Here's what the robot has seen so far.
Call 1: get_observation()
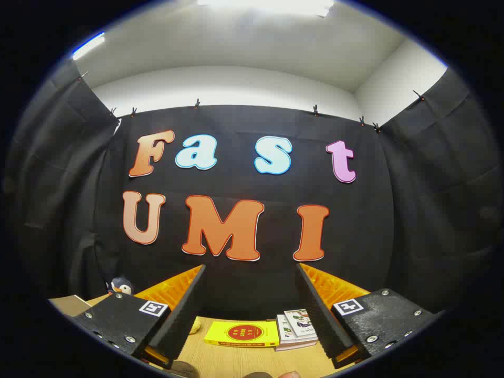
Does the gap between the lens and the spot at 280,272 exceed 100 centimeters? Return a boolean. false
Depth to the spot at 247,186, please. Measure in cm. I'd say 85 centimeters.
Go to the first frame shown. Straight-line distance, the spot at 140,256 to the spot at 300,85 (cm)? Straight line: 232 centimeters.
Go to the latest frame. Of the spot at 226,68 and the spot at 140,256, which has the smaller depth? The spot at 140,256 is nearer.
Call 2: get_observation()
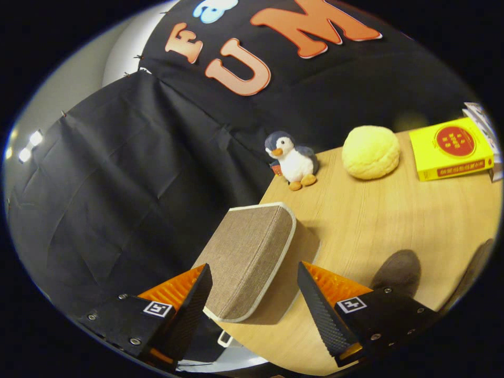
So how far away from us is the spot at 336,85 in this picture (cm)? Estimated at 45 centimeters.
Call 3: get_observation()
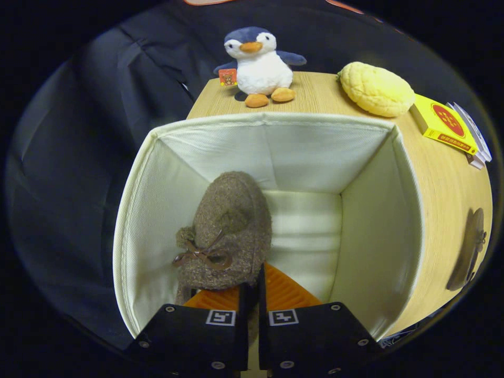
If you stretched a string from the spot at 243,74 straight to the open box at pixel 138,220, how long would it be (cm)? Somewhere around 35 centimeters.
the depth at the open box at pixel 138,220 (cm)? I'd say 13 centimeters.
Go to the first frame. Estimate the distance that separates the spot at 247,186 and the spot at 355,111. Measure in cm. About 182 centimeters.
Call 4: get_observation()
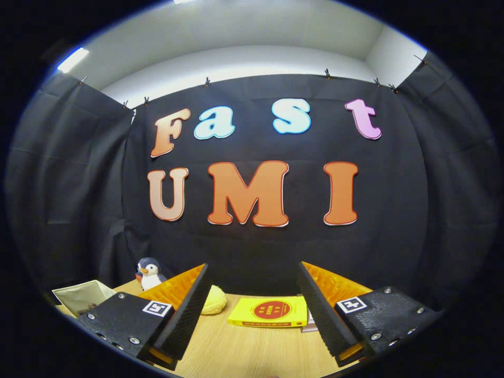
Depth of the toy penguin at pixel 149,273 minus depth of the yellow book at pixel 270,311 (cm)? 13 centimeters behind.
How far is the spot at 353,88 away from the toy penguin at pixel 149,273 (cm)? They're about 155 centimeters apart.
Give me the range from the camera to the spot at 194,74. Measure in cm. Close to 106 centimeters.
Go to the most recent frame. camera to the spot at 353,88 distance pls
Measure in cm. 74 centimeters.
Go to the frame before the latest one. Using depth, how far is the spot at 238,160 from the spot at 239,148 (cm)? It comes to 2 centimeters.
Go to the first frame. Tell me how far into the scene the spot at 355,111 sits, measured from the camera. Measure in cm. It's roughly 160 centimeters from the lens.
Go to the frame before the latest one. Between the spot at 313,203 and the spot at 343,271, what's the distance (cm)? Close to 12 centimeters.
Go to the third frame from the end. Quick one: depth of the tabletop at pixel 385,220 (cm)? I'd say 29 centimeters.
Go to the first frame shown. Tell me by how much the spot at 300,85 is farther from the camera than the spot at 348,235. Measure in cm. Around 84 centimeters, I think.
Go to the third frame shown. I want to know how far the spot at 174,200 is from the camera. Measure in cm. I'd estimate 17 centimeters.
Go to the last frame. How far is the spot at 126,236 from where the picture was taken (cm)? Depth: 92 centimeters.
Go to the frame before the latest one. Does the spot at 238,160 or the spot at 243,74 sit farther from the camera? The spot at 243,74.
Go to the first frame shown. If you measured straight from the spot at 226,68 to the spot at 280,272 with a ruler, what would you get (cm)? Around 219 centimeters.
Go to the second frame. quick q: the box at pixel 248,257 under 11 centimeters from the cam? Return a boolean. false
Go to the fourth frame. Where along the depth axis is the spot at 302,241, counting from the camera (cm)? Looks like 69 centimeters.
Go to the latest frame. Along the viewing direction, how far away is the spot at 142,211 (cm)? Maybe 94 centimeters.
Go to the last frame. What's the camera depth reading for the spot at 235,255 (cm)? I'd say 75 centimeters.
